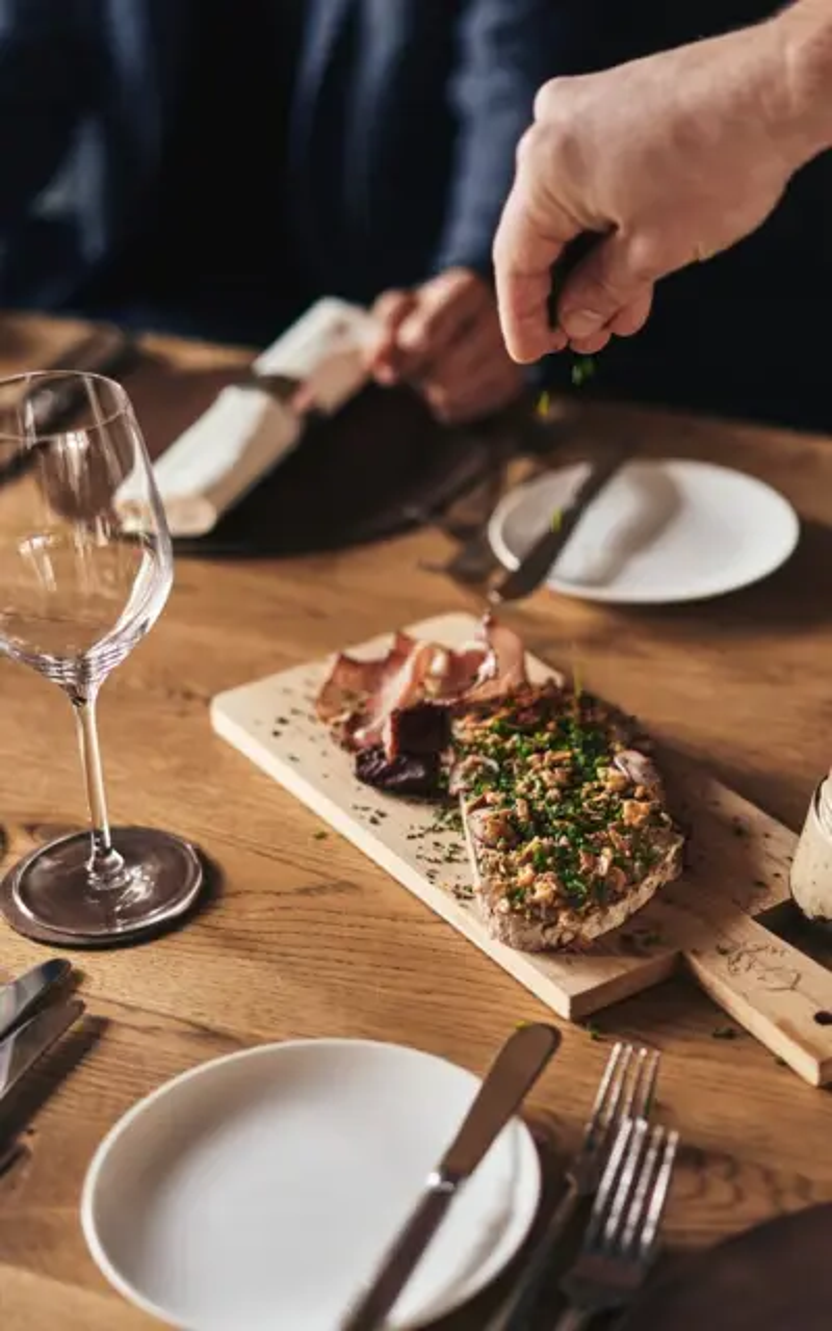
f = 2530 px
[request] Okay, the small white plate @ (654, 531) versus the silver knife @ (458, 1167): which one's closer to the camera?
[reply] The silver knife
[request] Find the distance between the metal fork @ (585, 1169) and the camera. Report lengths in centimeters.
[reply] 92.1 centimetres
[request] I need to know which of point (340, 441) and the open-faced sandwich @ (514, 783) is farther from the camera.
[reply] Point (340, 441)
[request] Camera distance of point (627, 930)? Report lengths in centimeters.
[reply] 102.4 centimetres
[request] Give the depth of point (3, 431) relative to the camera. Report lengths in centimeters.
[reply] 100.9 centimetres
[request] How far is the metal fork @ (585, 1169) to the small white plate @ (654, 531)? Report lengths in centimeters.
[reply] 50.5 centimetres
